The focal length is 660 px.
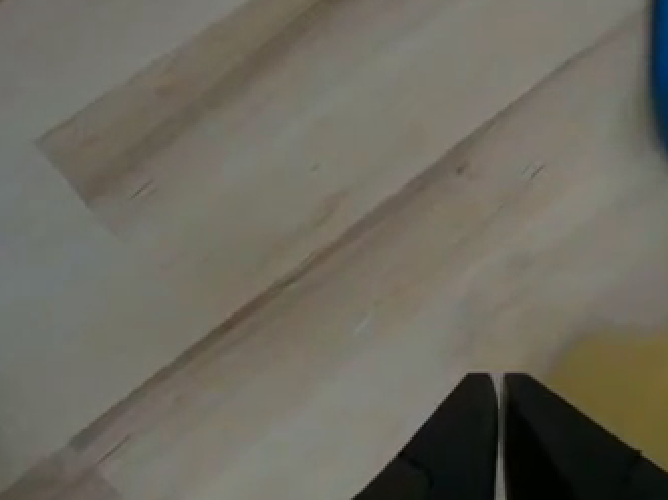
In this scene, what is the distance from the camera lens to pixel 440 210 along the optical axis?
278 millimetres

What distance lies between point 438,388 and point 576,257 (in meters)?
0.087

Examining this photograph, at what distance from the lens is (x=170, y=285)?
262mm

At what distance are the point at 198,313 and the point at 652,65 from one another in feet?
0.760

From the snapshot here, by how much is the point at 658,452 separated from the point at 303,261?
0.151 metres

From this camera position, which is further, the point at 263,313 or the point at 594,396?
the point at 263,313

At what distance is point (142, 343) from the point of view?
0.855 feet

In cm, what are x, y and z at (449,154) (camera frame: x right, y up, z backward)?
(5.0, 4.1, -27.9)

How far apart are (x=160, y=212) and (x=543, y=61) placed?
0.174 metres

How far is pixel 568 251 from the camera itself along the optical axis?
287 mm

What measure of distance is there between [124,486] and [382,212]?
147mm

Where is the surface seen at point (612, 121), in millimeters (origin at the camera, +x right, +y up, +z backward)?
(129, 60, -290)

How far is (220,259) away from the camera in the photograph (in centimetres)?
26.5

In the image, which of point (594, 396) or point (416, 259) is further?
point (416, 259)

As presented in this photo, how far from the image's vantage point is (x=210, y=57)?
0.265 m

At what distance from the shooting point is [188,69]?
0.263 meters

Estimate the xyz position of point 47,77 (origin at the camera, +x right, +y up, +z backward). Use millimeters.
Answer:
(-101, 61, -257)

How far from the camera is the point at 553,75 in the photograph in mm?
286

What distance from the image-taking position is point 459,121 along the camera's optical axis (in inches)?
10.99

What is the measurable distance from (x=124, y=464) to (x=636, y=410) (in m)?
0.192

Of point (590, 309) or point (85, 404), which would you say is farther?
point (590, 309)
